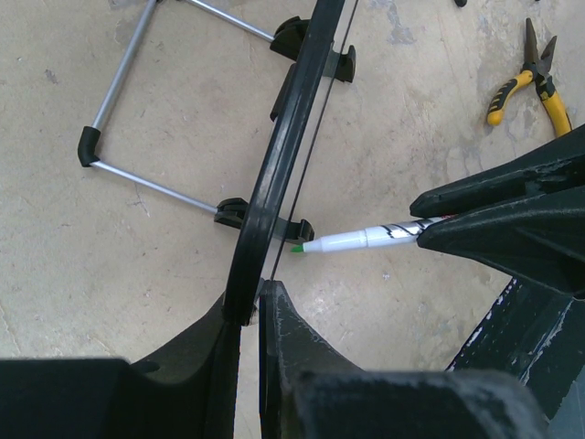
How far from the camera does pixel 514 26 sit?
435mm

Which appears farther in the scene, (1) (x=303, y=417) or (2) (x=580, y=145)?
(2) (x=580, y=145)

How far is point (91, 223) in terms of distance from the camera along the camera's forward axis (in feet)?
0.830

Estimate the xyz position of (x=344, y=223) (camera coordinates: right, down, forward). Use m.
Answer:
(0.042, 0.003, 0.322)

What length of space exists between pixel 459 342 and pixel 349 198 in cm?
16.1

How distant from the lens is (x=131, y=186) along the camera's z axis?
26.6cm

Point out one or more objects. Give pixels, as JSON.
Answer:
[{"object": "thin wire stand", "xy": [117, 82]}]

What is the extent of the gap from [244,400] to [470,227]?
11.1cm

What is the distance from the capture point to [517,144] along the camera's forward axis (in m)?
0.410

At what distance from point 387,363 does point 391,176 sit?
0.156m

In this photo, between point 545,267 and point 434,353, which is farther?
point 434,353

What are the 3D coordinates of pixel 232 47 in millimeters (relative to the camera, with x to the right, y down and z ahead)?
(-48, -136, 310)

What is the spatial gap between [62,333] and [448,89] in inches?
15.15

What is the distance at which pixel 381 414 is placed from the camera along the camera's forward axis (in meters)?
0.031

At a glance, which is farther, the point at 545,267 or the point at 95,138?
the point at 95,138

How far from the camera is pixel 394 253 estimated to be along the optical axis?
33.5 centimetres

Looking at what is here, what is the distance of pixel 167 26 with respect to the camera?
293mm

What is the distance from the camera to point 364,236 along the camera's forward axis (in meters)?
0.181
